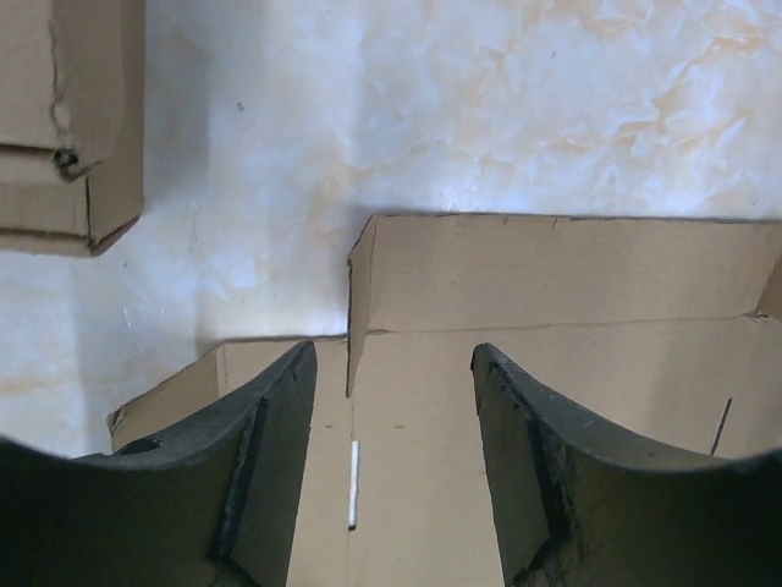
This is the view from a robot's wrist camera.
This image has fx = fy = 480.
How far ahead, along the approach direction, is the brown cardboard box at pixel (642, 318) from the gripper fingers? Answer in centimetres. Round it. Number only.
9
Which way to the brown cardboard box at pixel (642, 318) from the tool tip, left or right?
right
